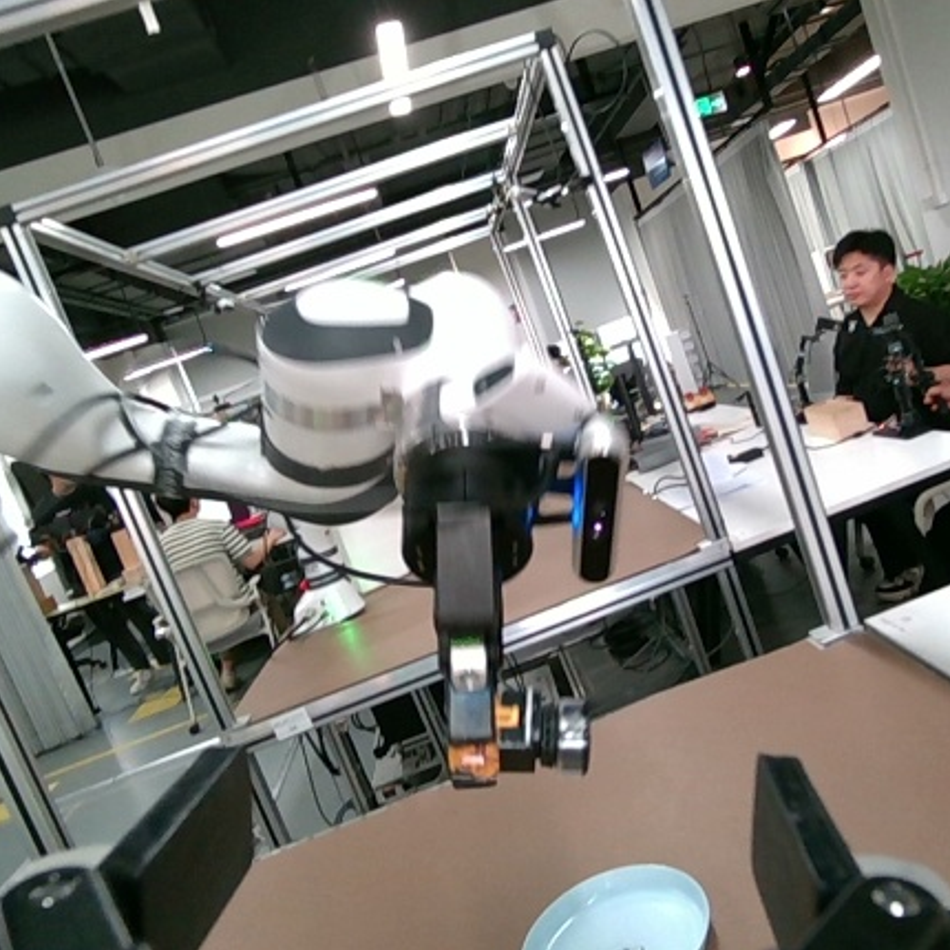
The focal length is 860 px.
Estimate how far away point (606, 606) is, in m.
1.87
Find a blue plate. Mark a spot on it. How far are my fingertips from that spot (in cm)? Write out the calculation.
Where the fingertips would meet: pixel (510, 772), depth ≈ 16.4 cm
Blue plate: pixel (617, 926), depth ≈ 80.0 cm
Ahead = object depth − fingertip depth = 80.0 − 16.4 = 63.6 cm
Right of the fingertips ≈ 5.9 cm
Down from the fingertips ≈ 37.9 cm
Straight-line distance = √(ahead² + right² + down²) = √(63.6² + 5.9² + 37.9²) = 74.3 cm
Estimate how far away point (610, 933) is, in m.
0.79
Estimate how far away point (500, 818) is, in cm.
108.9
